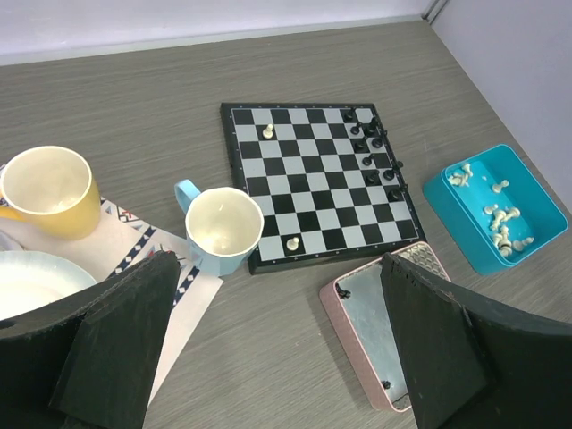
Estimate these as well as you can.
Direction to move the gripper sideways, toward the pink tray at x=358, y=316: right.
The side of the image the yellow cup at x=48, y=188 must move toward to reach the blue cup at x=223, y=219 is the right.
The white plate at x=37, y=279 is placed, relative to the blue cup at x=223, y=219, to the left in this shot.
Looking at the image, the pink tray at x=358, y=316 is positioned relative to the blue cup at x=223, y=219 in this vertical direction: down.
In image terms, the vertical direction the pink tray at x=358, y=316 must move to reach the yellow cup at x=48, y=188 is up.
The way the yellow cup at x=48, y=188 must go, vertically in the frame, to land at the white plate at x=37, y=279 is down.
